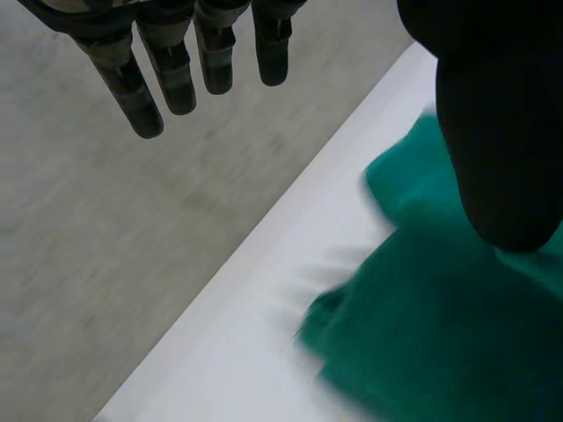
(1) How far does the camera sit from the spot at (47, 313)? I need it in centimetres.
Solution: Approx. 48.7 centimetres
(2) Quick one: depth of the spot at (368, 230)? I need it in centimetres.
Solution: Approx. 28.7 centimetres
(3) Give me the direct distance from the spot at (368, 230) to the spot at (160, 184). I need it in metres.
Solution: Approx. 0.386 metres
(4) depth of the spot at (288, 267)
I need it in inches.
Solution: Approx. 14.1 inches
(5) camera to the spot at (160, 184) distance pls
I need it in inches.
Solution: Approx. 21.9 inches
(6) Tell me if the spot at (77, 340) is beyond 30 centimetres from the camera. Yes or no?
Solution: Yes
